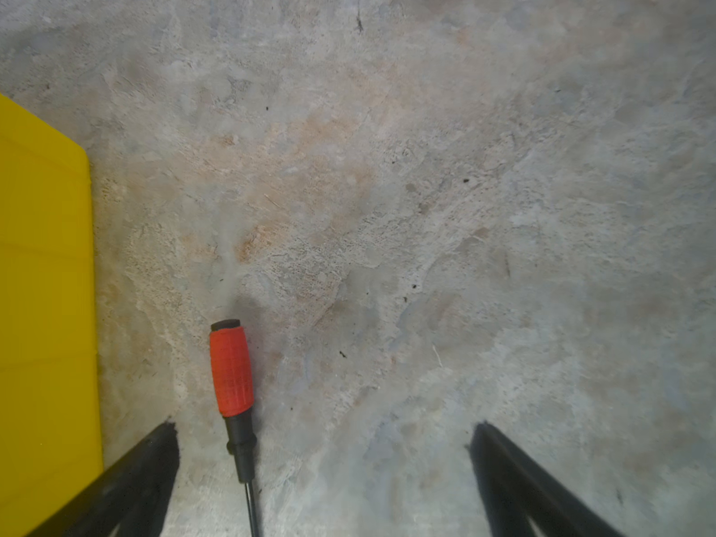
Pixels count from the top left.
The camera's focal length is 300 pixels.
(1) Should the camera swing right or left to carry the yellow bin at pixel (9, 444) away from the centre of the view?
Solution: right
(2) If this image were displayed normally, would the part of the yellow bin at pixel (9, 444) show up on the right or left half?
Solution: left
